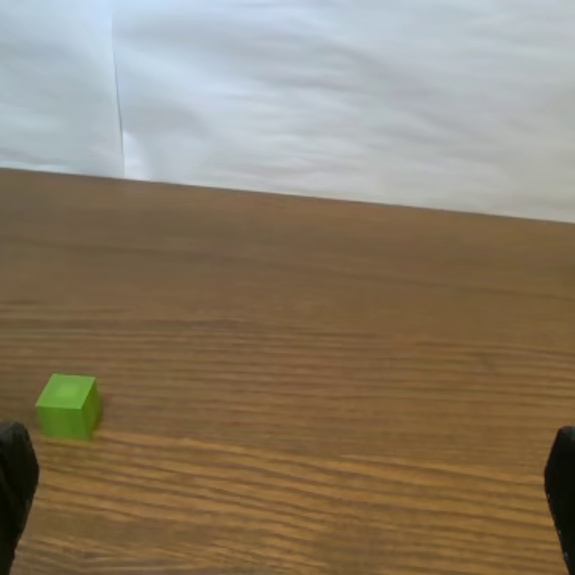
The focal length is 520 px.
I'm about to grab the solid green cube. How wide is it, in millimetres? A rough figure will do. 34 mm
